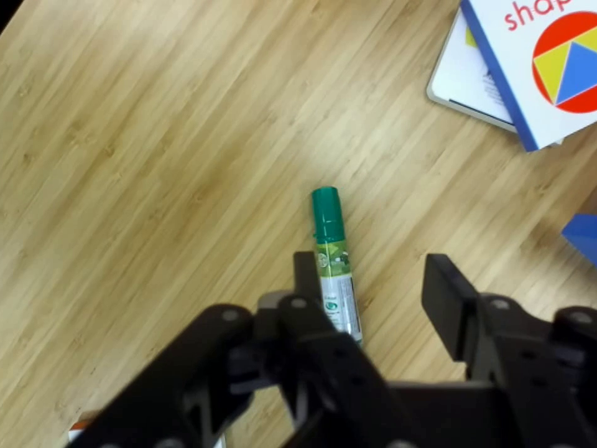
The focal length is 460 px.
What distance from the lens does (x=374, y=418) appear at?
7.6 centimetres

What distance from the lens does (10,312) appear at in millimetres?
302

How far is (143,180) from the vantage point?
0.297 m

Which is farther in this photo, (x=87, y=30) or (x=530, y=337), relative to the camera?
(x=87, y=30)

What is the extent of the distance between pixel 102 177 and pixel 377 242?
0.604 ft

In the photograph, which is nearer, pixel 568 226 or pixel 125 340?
pixel 568 226

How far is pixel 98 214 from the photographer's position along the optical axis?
298 millimetres

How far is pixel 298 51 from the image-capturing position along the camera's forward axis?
0.291m

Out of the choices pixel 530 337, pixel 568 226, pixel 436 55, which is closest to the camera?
pixel 530 337

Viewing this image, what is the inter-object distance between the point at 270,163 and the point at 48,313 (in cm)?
17.9

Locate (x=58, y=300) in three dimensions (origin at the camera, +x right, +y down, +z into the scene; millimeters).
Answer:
(-160, 51, 301)

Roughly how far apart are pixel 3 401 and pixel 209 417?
28.3 cm

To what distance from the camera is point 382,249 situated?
0.982 feet

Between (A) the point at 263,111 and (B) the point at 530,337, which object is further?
(A) the point at 263,111

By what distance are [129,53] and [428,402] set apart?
28.2 cm

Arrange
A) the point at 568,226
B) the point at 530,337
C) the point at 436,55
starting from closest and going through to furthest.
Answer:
the point at 530,337 < the point at 568,226 < the point at 436,55

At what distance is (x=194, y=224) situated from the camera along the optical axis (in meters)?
0.299

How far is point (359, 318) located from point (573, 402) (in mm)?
220

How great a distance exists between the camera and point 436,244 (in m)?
0.298

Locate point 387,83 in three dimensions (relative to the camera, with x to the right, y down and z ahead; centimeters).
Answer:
(5.6, -9.0, 29.2)

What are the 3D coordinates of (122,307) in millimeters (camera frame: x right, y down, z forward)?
(-117, 55, 302)

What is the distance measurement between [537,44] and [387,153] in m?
0.104

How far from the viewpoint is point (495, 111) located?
0.928 feet
